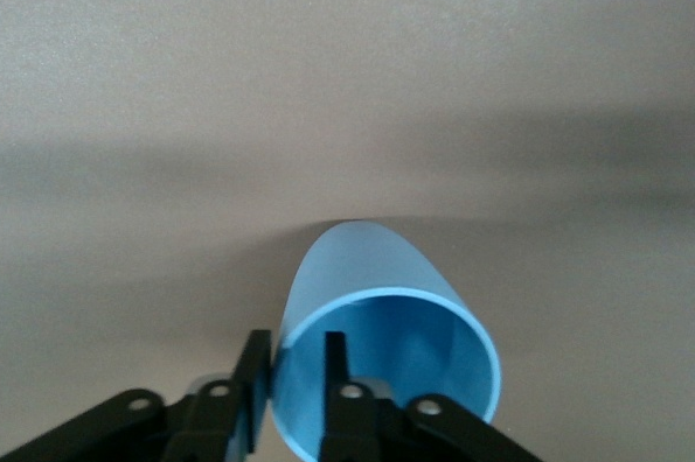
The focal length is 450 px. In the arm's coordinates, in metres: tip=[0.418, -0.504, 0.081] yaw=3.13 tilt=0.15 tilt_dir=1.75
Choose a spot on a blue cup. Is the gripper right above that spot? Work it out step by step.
Blue cup: pixel (366, 286)
Where the gripper would land: (296, 375)
Offset right in the image ≈ 0.024 m
Offset up in the image ≈ 0.040 m
Image right, in the arm's axes = (cos(yaw), sin(yaw)) = (cos(3.13), sin(3.13)) = (-1.000, 0.012)
Image up, in the arm's axes = (-sin(yaw), cos(yaw)) = (-0.012, -1.000)
Move = offset right * image right + offset up * image up = 0.024 * (-1.000, 0.012) + 0.040 * (-0.012, -1.000) = (-0.024, -0.040) m
Target = tip + move = (0.418, -0.504) + (-0.024, -0.040) = (0.394, -0.544) m
Length of the move = sqrt((-0.024)^2 + (-0.040)^2) = 0.047 m
Lined up (within 0.02 m)? 0.047 >= 0.02, so no
